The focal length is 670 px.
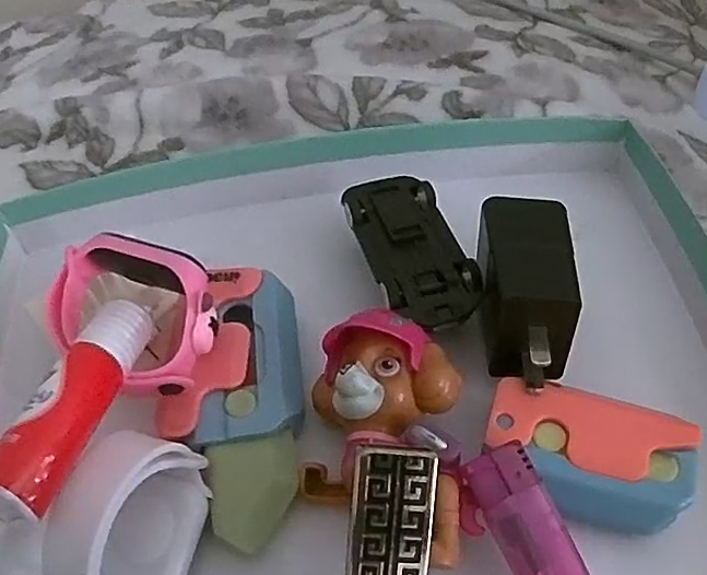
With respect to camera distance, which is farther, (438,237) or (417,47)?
(417,47)

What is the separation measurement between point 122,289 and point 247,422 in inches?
2.70

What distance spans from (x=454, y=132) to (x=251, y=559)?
19.4 cm

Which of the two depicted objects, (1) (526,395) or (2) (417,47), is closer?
(1) (526,395)

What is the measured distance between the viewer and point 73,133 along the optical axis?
0.358m

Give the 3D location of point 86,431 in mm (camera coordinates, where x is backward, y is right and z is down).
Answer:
(-167, -71, 36)

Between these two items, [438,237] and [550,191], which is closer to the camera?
[438,237]

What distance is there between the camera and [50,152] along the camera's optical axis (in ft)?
1.153

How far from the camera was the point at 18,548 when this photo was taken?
17.1cm

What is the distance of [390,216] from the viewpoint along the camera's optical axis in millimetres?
253

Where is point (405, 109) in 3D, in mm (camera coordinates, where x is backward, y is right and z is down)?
(-338, 26, -92)

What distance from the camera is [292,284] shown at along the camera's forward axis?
0.266 meters

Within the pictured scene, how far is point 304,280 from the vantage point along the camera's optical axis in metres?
0.267

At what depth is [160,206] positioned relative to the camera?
0.960 feet

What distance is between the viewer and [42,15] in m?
0.491

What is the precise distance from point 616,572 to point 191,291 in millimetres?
162

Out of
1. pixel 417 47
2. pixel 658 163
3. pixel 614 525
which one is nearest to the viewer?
pixel 614 525

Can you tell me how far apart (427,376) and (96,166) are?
228 millimetres

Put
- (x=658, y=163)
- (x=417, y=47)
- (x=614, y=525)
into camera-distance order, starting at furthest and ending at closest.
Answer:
(x=417, y=47), (x=658, y=163), (x=614, y=525)

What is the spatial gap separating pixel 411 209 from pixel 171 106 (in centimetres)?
16.8

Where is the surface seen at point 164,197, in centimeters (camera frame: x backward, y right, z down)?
(-29.0, -8.3, -4.2)

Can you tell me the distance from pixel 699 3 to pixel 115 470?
0.517 metres

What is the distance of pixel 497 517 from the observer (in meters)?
0.176
